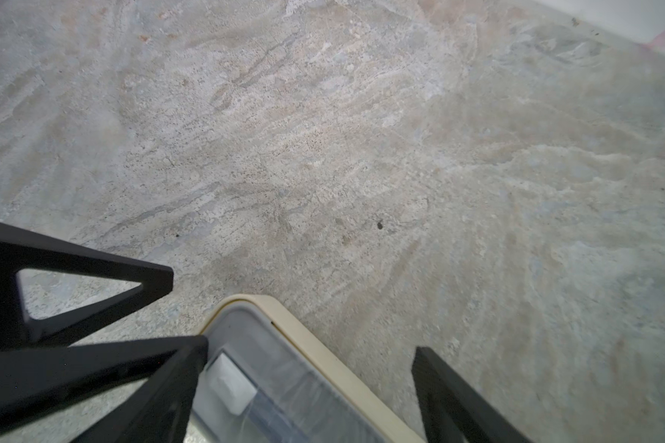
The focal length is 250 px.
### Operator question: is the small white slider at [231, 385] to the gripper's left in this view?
Yes.

